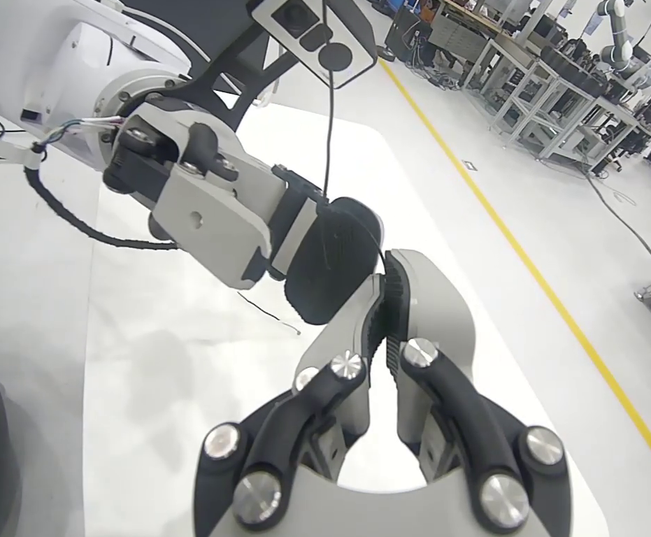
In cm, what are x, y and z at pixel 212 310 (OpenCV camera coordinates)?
(-14.1, 5.1, 44.1)

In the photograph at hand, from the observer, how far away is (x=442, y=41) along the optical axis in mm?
4209

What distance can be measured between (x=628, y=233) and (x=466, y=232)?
281.8cm

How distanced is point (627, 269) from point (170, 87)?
3.90m

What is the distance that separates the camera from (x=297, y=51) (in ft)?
0.57

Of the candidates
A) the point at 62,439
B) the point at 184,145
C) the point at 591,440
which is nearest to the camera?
the point at 184,145

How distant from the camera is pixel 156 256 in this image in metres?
0.46

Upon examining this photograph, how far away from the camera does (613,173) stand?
15.417 feet

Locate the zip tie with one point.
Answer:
(326,146)

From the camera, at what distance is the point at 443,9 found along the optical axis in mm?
3993

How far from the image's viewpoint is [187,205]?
6.08 inches

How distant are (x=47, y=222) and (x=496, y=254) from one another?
91.25 inches

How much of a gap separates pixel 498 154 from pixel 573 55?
1524mm

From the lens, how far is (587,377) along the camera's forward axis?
1655 mm

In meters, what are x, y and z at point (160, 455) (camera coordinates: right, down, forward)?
(-0.158, 0.179, 0.328)

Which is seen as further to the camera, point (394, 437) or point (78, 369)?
point (78, 369)

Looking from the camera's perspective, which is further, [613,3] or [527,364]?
[613,3]

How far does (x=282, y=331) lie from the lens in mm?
456
